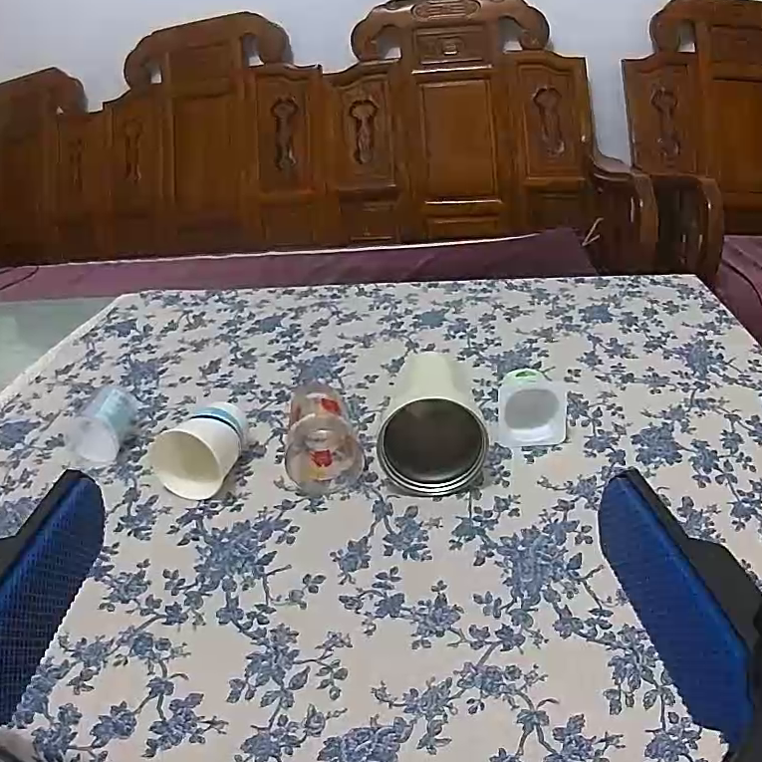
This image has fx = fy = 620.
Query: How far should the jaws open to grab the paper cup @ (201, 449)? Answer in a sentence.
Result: Width-wise, the paper cup @ (201, 449) comes in at 0.061 m.
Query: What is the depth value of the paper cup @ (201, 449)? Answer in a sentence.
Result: The distance between the lens and the paper cup @ (201, 449) is 0.498 m.
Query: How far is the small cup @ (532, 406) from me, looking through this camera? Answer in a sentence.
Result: From where the picture was taken, the small cup @ (532, 406) is about 0.530 m away.
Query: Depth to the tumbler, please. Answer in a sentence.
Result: The tumbler lies at roughly 0.496 m from the camera.
